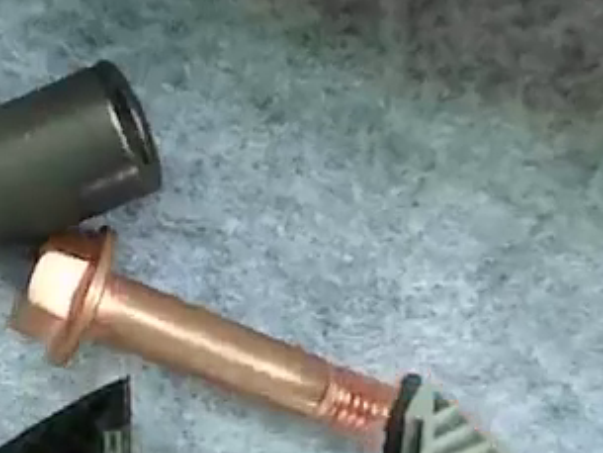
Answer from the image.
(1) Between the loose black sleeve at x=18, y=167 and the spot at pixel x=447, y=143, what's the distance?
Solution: 0.05 metres
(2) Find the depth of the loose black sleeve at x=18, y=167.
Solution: 0.11 metres
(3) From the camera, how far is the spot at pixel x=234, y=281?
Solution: 0.13 metres
